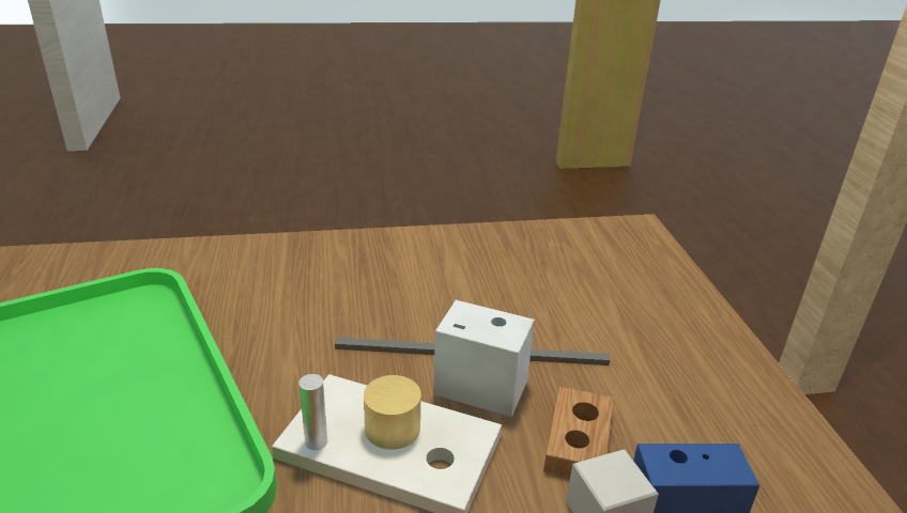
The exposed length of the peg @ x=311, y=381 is 5 cm.
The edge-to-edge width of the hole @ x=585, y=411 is 2 cm.
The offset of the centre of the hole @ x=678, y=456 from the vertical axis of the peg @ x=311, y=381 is 24 cm.
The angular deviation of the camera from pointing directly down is 58 degrees.
